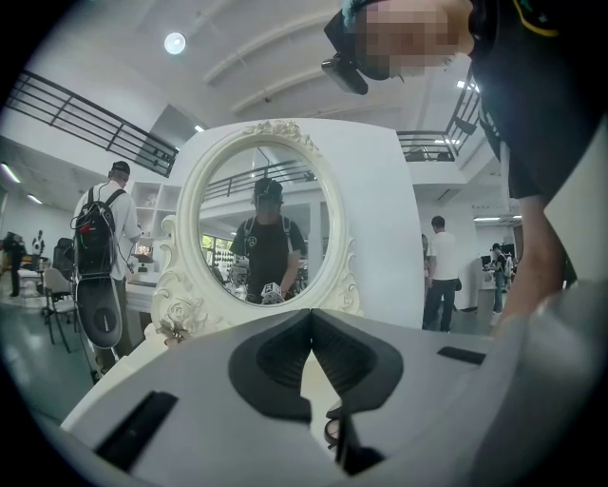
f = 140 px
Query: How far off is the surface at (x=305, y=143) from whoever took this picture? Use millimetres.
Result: 497
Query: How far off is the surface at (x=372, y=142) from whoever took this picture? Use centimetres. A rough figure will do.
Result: 87
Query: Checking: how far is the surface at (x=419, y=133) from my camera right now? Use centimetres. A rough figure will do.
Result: 240
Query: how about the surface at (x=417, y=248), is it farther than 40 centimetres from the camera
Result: yes
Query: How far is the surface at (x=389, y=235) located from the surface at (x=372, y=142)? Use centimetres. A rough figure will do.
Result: 70
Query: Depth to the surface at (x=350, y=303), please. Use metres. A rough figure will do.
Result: 0.49
